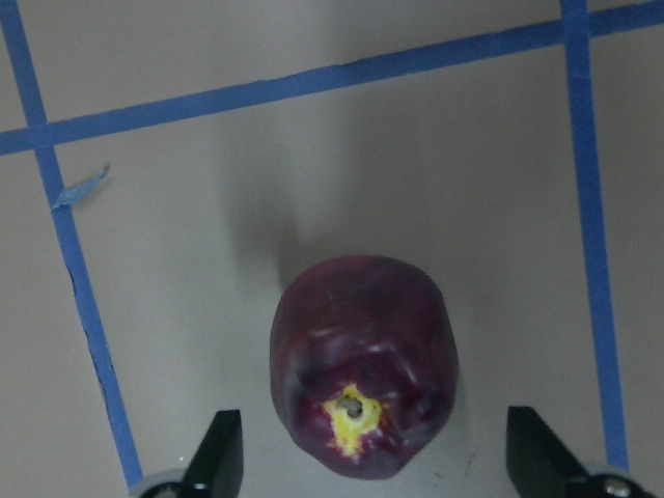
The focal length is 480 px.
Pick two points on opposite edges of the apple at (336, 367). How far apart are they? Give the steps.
Real size: about 7.0 cm
Edge pixels: (270, 367), (458, 367)
Size in the image = 458 - 270 = 188 px
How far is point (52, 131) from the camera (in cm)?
21.4
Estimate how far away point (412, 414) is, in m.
0.153
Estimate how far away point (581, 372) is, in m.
0.224
